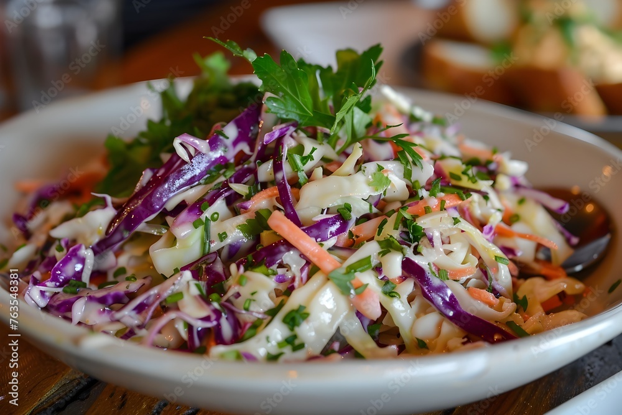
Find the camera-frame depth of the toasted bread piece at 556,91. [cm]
51.7 cm
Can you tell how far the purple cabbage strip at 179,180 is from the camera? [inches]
11.7 in
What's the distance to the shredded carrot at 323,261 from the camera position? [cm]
26.8 cm
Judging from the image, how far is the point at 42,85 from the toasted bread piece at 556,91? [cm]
33.4 cm
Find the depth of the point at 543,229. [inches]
12.8 in
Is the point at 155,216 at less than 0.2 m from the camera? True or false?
false
